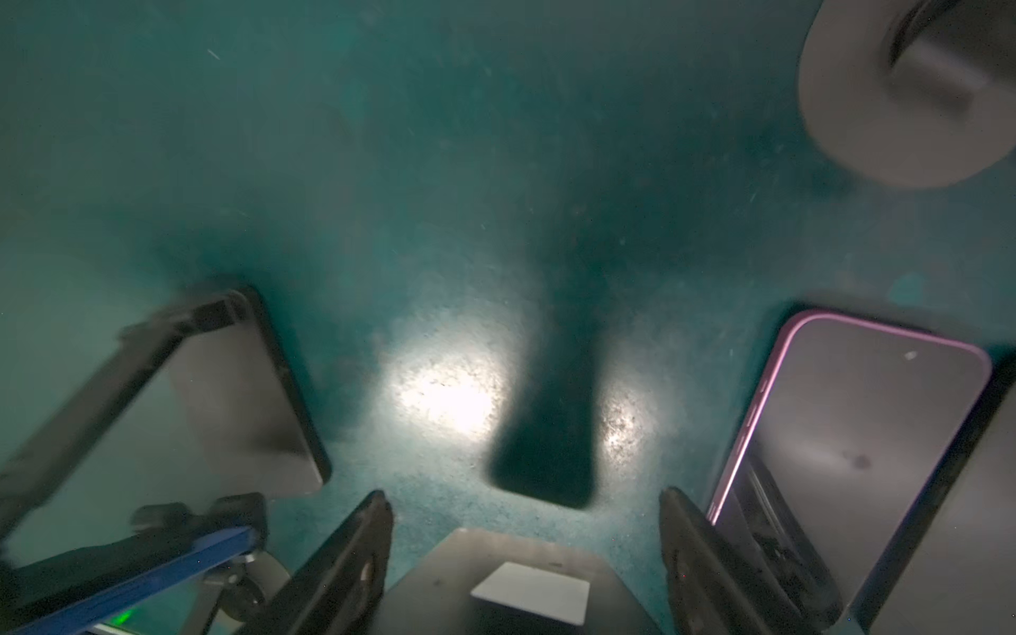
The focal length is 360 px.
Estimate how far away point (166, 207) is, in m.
0.188
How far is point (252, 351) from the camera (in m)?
0.191
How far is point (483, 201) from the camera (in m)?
0.158
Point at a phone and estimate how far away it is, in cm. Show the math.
Pixel: (865, 395)
Edge pixels: (752, 399), (914, 498)
Size in the image = √((914 − 752)² + (498 − 399)²) = 190 px
Real size ≈ 8.1 cm
Depth = focal length × real size ÷ size in the image = 360 × 8.1 ÷ 190 = 15.3 cm
